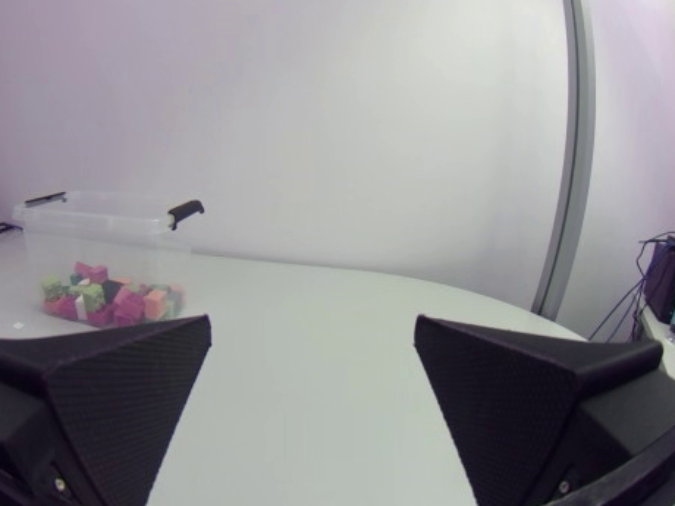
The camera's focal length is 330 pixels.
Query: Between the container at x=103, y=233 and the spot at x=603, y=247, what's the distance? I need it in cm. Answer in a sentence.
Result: The direct distance between the container at x=103, y=233 and the spot at x=603, y=247 works out to 130.5 cm.
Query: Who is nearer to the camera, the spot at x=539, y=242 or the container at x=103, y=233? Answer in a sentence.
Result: Between the spot at x=539, y=242 and the container at x=103, y=233, the one more in the foreground is the container at x=103, y=233.
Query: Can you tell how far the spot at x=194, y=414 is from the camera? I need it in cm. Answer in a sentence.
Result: The spot at x=194, y=414 sits 29.7 cm from the camera.
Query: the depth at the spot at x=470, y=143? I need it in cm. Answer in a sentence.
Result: Relative to the camera, the spot at x=470, y=143 sits at a depth of 76.5 cm.
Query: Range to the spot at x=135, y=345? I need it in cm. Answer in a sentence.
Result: From the viewpoint of this photo, the spot at x=135, y=345 is 5.9 cm away.
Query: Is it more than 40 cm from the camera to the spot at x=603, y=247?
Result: Yes
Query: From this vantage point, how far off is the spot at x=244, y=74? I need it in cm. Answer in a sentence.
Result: The spot at x=244, y=74 lies at roughly 67.5 cm from the camera.
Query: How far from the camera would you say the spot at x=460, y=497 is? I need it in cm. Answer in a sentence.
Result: In this image, the depth of the spot at x=460, y=497 is roughly 23.0 cm.
